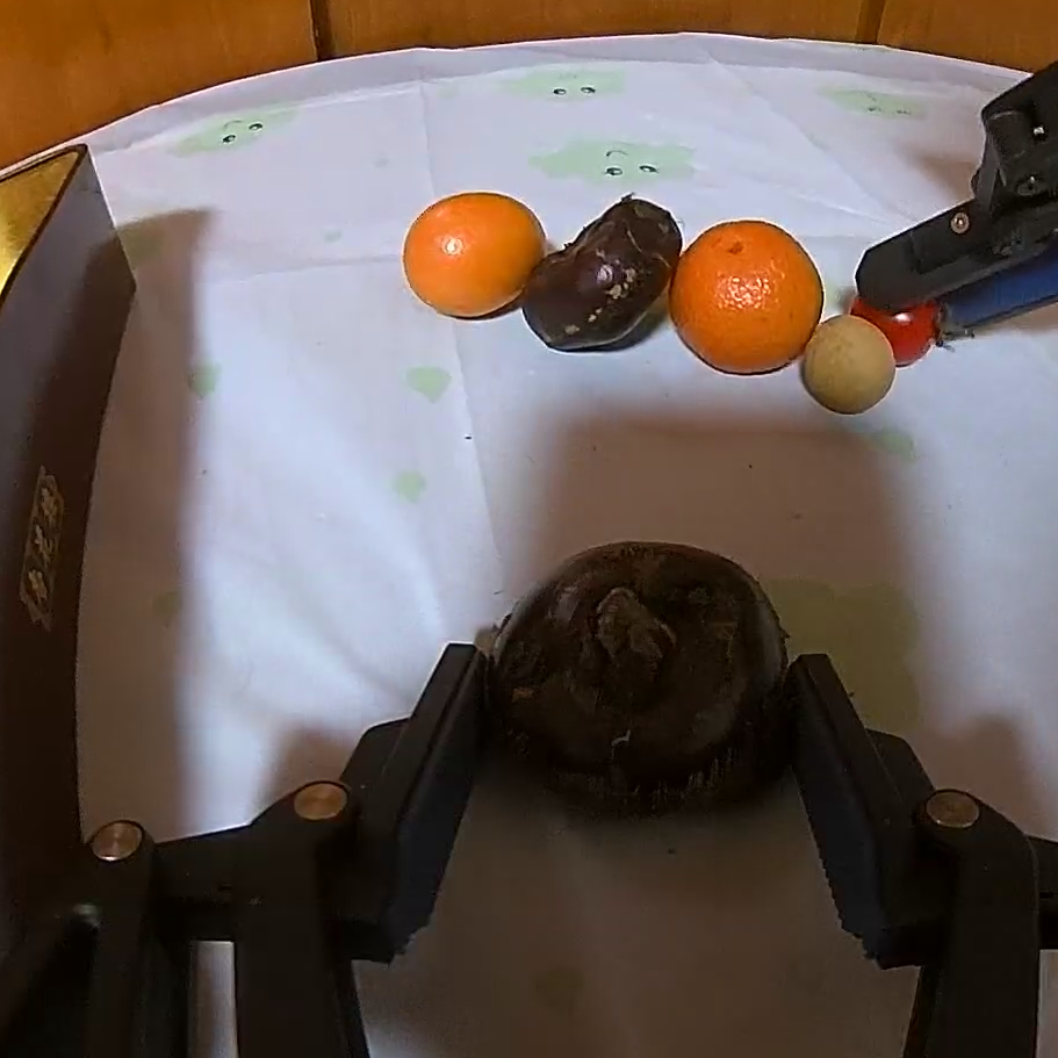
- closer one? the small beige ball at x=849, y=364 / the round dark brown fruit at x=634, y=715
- the round dark brown fruit
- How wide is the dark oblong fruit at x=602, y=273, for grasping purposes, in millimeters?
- 29 millimeters
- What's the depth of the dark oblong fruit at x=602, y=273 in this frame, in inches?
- 6.5 inches
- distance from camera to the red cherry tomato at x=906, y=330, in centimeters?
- 18.3 centimeters
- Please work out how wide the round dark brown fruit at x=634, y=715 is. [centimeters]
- 4.6 centimeters
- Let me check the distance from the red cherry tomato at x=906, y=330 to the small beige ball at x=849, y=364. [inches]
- 1.2 inches
